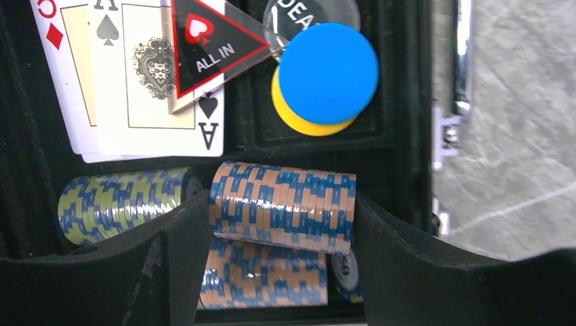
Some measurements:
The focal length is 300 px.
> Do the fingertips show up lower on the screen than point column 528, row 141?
yes
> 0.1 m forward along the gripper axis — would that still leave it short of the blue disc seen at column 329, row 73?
no
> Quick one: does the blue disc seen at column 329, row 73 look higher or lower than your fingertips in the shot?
higher
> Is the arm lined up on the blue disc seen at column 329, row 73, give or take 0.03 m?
no
